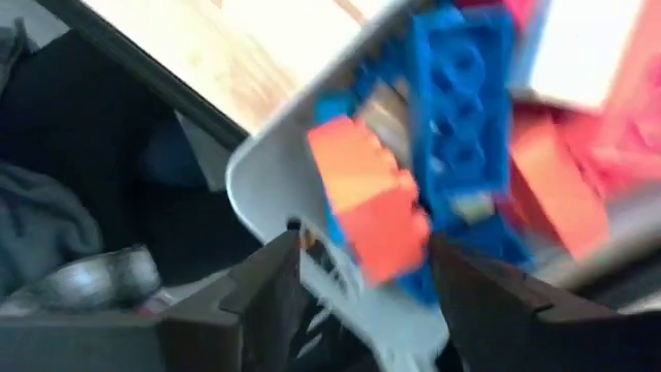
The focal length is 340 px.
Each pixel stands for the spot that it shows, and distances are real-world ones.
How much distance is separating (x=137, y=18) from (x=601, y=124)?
0.252 meters

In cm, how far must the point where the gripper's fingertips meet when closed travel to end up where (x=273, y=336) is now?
4.3

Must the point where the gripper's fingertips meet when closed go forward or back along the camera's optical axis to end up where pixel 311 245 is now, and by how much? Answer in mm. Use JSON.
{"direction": "forward", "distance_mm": 61}

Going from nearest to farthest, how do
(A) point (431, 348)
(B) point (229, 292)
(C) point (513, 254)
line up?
(B) point (229, 292) < (C) point (513, 254) < (A) point (431, 348)

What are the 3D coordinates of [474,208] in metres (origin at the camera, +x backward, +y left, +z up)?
(-0.139, -0.057, -0.009)

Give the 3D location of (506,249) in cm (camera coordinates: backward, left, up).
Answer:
(-14.5, -7.4, -2.7)

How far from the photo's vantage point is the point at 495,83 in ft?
0.371

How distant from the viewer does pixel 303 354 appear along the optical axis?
34.9cm

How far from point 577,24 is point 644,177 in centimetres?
6.3

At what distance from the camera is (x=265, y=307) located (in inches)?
2.89

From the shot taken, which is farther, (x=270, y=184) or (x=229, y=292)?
(x=270, y=184)

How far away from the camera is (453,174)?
12.9 cm

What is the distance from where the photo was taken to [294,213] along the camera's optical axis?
0.555 feet

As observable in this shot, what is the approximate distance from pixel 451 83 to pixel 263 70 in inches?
5.22

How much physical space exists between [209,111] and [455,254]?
0.650 feet

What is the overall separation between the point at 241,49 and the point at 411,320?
190 millimetres

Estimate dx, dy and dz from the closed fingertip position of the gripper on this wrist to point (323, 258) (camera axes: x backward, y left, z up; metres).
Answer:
(-0.067, 0.017, -0.019)

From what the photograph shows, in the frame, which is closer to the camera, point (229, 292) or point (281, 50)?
point (229, 292)

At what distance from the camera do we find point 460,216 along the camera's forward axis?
0.142 m

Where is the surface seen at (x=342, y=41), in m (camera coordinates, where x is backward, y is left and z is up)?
(-0.190, -0.004, 0.083)

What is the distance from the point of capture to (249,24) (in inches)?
7.76

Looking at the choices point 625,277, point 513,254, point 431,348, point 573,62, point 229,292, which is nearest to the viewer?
point 229,292

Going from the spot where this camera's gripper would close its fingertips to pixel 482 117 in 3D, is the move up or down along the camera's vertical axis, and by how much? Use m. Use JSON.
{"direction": "up", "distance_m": 0.043}

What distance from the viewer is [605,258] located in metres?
0.205

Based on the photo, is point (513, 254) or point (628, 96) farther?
point (513, 254)

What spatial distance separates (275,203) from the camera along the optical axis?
0.532 feet

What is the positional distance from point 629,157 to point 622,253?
12.2 cm
